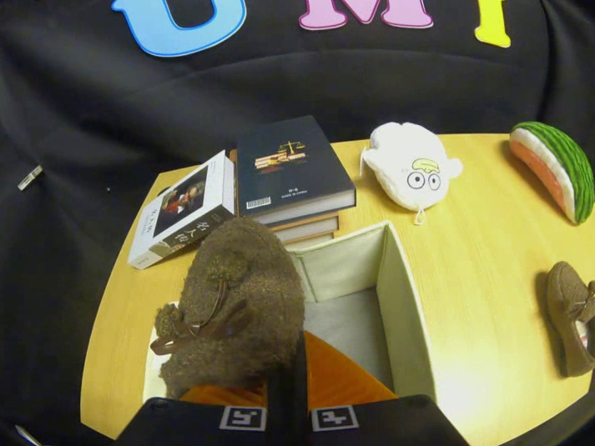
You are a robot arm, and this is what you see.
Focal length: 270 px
> Which lies at the greater depth: pixel (115, 247) or the open box @ (400, 298)?
Pixel (115, 247)
> Can you tell if pixel (228, 194) is closer to the camera than pixel (431, 321)? (Y/N)
N
> What's the distance to pixel (506, 206) from the camera position?
~425 mm
> Given 700 mm, is pixel (330, 323) nearer the camera than that? (Y/N)
Y
> Verify: pixel (129, 393) has smaller depth from the camera than pixel (410, 97). (Y/N)
Y
